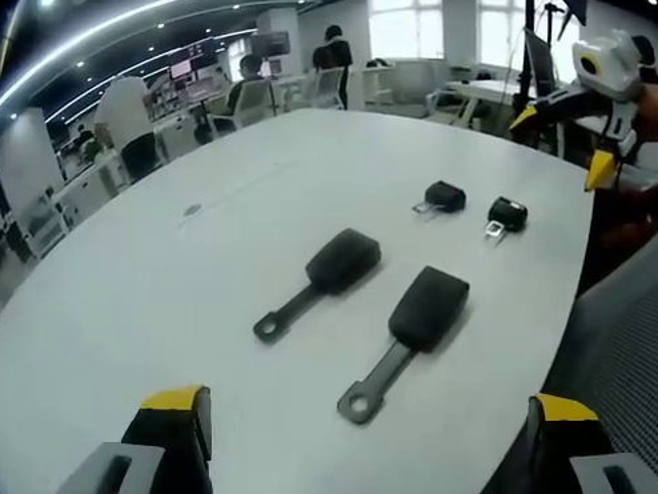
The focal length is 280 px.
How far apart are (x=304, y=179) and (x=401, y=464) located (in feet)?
1.53

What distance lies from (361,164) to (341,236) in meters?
0.27

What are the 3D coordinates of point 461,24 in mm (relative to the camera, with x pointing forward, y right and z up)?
(3071, 1914, 3587)

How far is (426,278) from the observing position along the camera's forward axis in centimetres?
25.1

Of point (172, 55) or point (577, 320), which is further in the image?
point (172, 55)

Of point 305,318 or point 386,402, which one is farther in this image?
point 305,318

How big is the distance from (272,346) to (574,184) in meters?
0.63

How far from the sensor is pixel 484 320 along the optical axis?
0.23m

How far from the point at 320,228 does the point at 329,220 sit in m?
0.02

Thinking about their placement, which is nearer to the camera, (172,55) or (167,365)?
(167,365)

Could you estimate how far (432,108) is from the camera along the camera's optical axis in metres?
2.49

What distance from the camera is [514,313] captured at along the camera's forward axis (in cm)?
23.2

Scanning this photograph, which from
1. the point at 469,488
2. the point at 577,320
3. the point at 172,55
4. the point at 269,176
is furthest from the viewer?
the point at 172,55

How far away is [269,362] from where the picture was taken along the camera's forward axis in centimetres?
23.6

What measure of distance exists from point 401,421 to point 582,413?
0.15m

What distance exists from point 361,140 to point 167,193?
48.4cm

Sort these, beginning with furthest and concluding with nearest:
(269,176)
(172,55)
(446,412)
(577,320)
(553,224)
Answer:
(172,55) → (269,176) → (553,224) → (577,320) → (446,412)

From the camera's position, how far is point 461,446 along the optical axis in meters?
0.15

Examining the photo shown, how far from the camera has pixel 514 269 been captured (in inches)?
10.81

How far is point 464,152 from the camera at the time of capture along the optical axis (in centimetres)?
55.8

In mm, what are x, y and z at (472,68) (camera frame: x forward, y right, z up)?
(3415, 2147, 2899)

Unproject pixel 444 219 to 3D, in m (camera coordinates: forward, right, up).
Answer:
(0.365, 0.157, 0.040)

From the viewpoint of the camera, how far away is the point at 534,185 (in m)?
0.42
